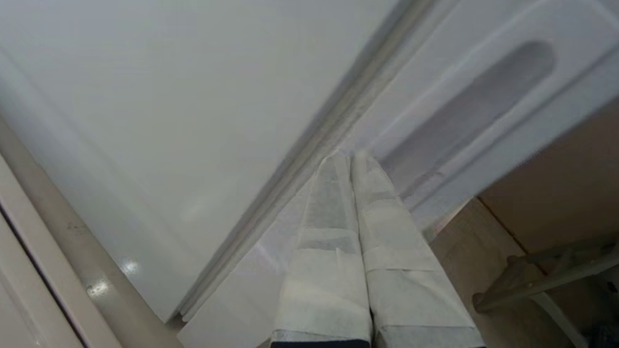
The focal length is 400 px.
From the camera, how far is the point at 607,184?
1.19 metres

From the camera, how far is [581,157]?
1215 mm

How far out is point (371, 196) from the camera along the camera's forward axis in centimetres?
11.4

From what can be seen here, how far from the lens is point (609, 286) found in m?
1.13

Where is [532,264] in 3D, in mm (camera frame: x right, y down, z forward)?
(770, 311, 1349)

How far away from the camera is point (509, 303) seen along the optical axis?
1.25 meters

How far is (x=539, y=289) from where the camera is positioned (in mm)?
1193

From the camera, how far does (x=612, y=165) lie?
45.91 inches

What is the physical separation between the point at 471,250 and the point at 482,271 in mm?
78

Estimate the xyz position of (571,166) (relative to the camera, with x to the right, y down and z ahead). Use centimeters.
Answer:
(82.6, -2.2, 124.1)

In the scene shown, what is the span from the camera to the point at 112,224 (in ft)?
1.09

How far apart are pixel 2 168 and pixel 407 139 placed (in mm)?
332

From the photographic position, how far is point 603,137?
1157 mm

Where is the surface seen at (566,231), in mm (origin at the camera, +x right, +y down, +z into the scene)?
(865, 194, 1316)
